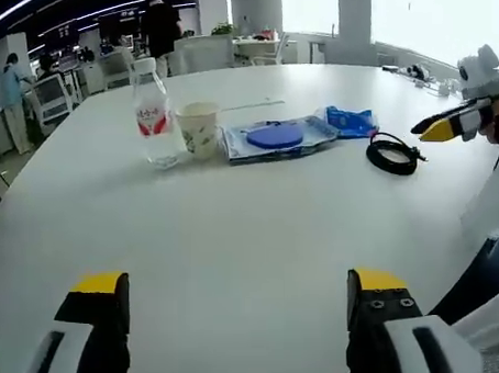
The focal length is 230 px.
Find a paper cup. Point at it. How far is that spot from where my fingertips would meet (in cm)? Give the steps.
Where the fingertips would meet: pixel (233, 261), depth ≈ 12.4 cm
Paper cup: pixel (199, 127), depth ≈ 34.7 cm
Ahead = object depth - fingertip depth = 34.7 - 12.4 = 22.3 cm
Right of the fingertips ≈ -5.7 cm
Down from the fingertips ≈ -11.8 cm
Straight-line distance = sqrt(ahead^2 + right^2 + down^2) = sqrt(22.3^2 + (-5.7)^2 + (-11.8)^2) = 25.9 cm
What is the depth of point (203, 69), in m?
1.649
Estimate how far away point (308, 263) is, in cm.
21.4
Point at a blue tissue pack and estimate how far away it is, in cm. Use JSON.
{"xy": [348, 119], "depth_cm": 45.3}
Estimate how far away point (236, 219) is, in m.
0.272
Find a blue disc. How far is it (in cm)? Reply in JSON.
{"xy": [275, 136], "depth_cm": 41.4}
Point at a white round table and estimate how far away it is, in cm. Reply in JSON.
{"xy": [243, 240], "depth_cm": 24.6}
